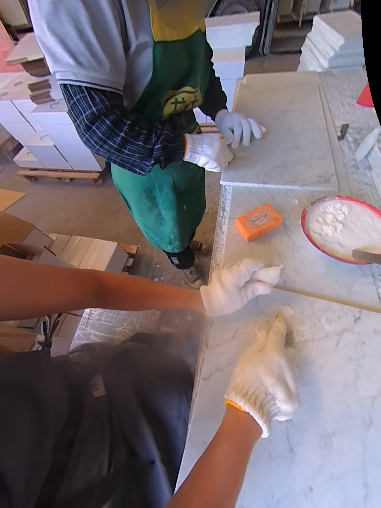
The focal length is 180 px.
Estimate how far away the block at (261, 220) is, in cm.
43.5
